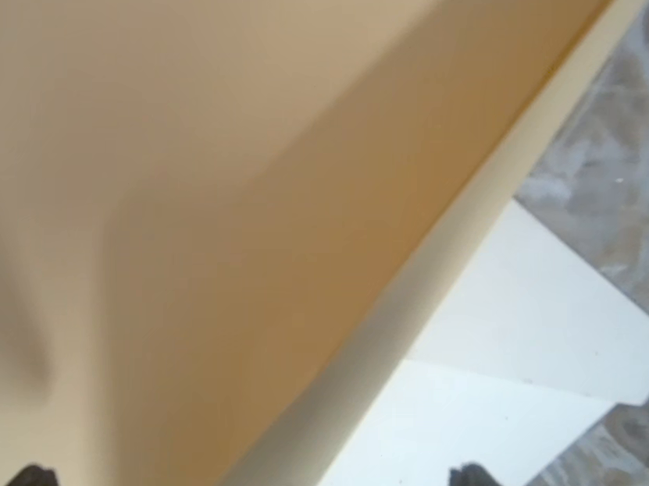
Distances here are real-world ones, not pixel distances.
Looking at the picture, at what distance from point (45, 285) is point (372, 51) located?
0.073 meters

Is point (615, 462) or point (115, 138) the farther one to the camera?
point (615, 462)

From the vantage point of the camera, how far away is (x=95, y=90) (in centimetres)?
8.2

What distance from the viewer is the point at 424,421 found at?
13.9 centimetres

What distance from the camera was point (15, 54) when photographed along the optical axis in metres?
0.078

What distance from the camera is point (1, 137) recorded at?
8.4 cm

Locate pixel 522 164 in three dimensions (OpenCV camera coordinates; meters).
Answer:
(0.037, -0.015, 0.106)

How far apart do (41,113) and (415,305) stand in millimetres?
81

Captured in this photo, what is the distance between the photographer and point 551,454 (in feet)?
0.489

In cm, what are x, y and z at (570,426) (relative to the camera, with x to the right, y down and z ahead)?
(5.9, 4.1, 14.4)

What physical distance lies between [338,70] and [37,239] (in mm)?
62

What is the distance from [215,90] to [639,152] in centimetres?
8.4

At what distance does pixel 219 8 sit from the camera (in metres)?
0.079

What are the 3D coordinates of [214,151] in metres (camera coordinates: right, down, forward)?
(-0.020, -0.015, 0.089)

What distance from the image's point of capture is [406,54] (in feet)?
0.282

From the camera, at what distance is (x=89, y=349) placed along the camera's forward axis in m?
0.105

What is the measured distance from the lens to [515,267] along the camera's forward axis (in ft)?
0.396

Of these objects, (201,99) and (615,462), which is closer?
(201,99)

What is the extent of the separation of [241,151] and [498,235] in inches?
2.30
